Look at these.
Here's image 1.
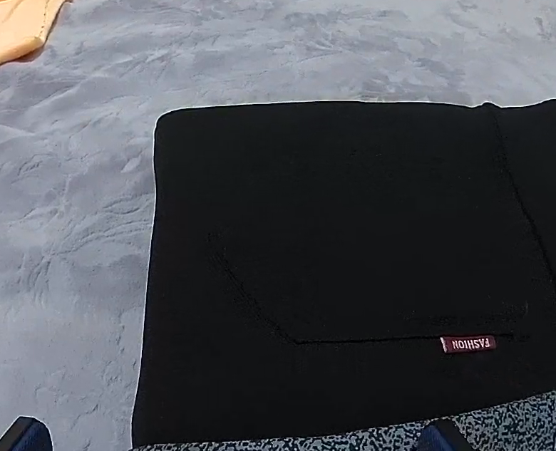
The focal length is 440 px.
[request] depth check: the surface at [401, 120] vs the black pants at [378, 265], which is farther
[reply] The surface at [401, 120].
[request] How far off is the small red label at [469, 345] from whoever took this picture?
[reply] 13.2 cm.
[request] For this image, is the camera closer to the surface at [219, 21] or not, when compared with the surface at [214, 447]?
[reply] No.
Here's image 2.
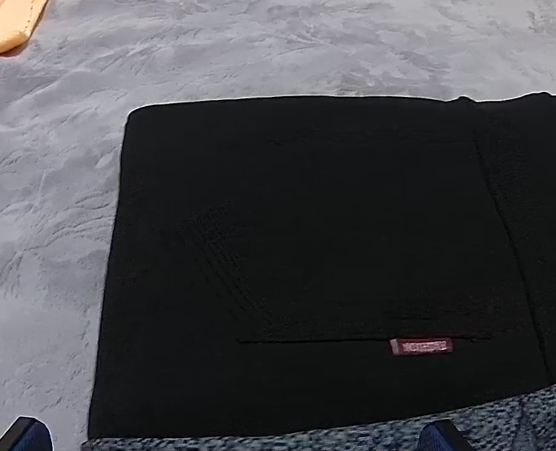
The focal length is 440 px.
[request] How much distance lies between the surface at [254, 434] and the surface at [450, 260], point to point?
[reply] 9.3 cm.
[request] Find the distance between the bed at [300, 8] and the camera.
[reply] 37.7 cm.
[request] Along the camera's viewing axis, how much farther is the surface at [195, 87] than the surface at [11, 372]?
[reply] 13.7 cm.
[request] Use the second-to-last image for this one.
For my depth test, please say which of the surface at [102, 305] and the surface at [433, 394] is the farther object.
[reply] The surface at [102, 305].
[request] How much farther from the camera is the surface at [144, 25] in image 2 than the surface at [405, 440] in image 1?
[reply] 25.4 cm.
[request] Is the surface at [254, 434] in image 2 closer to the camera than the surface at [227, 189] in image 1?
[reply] Yes.
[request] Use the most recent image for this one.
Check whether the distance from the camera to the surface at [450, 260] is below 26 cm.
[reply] Yes.
